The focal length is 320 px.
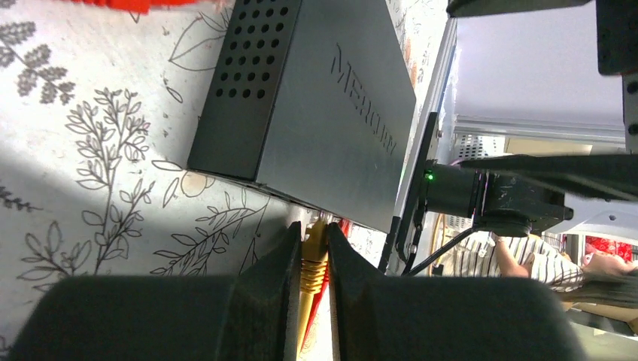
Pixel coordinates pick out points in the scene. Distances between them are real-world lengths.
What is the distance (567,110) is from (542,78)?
10.6cm

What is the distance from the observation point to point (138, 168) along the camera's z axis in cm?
7.9

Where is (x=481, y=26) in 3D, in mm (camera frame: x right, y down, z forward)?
(268, -262, 534)

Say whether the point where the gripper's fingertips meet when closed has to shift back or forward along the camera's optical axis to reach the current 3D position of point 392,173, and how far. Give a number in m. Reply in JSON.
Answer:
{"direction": "forward", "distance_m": 0.057}

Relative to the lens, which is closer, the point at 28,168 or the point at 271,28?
the point at 28,168

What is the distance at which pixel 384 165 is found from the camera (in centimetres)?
18.6

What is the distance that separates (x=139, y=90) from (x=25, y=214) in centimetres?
3.5

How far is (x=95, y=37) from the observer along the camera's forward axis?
67 millimetres

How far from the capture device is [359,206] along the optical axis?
156mm

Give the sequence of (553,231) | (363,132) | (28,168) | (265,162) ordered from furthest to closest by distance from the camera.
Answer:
(553,231), (363,132), (265,162), (28,168)

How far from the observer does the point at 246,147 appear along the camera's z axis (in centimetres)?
8.4

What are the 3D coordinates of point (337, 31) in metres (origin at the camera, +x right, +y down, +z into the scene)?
(0.006, -0.051, 0.107)

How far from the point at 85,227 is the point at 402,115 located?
0.180 metres

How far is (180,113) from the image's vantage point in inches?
3.46

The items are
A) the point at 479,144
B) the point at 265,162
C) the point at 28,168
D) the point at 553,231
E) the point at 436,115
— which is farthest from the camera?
the point at 479,144

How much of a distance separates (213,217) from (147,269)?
0.026 meters

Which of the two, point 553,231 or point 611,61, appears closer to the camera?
point 611,61

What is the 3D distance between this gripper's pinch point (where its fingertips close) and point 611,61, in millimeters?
166

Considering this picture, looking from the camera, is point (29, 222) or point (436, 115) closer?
point (29, 222)

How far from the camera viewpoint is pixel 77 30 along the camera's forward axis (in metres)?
0.064

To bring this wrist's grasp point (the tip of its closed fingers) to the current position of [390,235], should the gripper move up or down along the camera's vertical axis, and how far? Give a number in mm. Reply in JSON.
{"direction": "down", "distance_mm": 36}

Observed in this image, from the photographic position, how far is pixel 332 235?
4.82 inches

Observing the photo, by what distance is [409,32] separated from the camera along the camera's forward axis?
28.5cm

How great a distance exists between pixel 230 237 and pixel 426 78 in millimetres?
348

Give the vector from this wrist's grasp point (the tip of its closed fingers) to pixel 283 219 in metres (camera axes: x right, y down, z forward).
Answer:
(-0.014, -0.003, -0.005)

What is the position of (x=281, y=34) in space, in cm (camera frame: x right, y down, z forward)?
(-1.1, -4.1, 8.8)

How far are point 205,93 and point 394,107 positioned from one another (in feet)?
0.396
